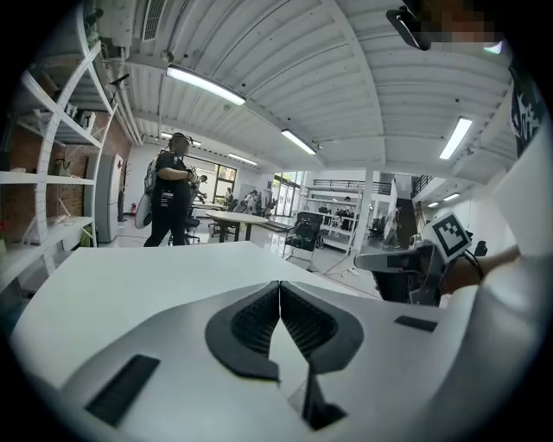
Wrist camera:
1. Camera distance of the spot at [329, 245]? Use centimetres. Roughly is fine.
About 381 cm.
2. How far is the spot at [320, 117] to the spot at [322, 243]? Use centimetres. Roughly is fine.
About 312 cm.
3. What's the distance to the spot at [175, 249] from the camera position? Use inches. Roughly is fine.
About 17 in.
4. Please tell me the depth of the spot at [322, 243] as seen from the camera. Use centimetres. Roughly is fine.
About 360 cm.
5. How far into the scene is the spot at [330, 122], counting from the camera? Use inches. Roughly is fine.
About 86 in.
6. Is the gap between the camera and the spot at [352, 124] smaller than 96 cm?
No.
